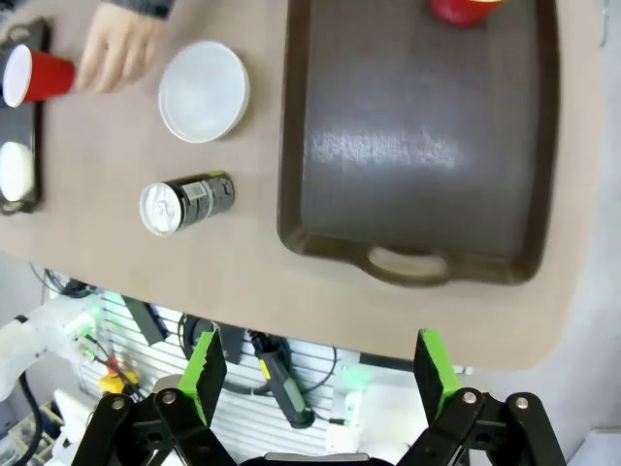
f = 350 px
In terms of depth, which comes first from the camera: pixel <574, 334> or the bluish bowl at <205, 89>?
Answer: the bluish bowl at <205, 89>
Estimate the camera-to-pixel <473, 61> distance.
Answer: 30.3 cm
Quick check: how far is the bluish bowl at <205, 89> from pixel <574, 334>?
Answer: 161.0 cm
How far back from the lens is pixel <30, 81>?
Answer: 36.0 cm
